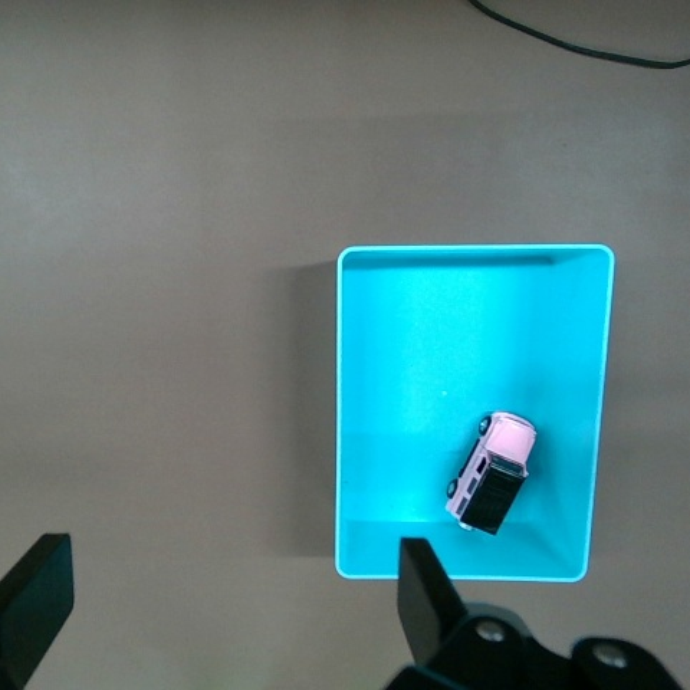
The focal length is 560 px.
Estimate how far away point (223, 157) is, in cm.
60.0
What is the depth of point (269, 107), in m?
0.59
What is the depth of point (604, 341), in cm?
50.5
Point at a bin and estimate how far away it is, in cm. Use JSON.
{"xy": [470, 309], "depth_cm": 60.8}
